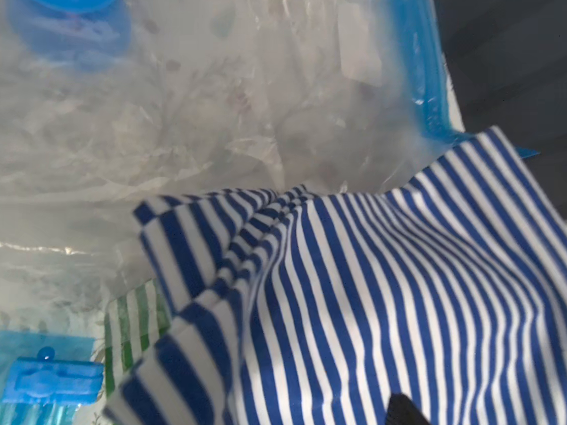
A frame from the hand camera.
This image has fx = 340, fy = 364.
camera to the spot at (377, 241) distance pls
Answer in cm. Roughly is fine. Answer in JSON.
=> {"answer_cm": 18}
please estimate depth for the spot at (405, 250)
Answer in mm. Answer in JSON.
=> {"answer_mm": 175}
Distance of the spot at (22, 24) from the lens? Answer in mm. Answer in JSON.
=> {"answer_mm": 173}
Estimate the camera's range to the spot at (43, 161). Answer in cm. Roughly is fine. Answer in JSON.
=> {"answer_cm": 17}
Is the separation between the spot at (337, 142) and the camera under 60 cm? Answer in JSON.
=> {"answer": true}
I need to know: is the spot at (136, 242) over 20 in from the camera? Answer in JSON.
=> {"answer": false}
